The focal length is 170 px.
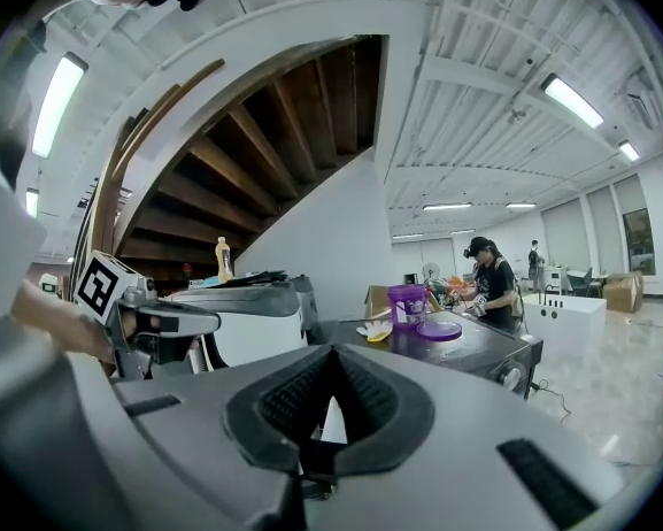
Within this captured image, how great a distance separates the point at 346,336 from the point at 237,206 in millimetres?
1419

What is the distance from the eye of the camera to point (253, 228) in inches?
66.33

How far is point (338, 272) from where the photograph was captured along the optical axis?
1776mm

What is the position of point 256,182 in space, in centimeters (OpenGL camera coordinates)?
(-63.9, 70.7, -133.3)

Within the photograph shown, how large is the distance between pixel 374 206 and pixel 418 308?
1430mm

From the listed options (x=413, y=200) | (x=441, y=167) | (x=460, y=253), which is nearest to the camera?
(x=441, y=167)

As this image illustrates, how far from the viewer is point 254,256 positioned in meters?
1.823

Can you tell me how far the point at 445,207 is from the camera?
3.263 metres

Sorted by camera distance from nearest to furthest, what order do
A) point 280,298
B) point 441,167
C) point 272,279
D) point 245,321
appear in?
point 245,321
point 280,298
point 272,279
point 441,167

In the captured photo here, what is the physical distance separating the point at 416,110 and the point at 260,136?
152.5 cm

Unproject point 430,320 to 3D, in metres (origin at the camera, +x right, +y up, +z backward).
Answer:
(0.422, -0.236, -0.673)

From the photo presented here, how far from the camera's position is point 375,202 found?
70.96 inches

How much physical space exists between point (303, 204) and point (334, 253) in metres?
0.627

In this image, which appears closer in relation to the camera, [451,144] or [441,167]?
[451,144]

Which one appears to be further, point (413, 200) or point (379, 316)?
point (413, 200)

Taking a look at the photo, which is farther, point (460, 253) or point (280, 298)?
point (460, 253)

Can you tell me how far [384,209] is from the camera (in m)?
1.811

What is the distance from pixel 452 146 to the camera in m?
1.773

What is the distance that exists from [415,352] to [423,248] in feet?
16.902

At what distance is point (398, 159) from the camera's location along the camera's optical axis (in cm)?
215.2

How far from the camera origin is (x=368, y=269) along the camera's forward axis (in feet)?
5.848

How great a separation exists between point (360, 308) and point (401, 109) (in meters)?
1.876

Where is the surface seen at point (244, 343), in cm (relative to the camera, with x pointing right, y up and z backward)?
(-28.4, -25.4, -51.0)
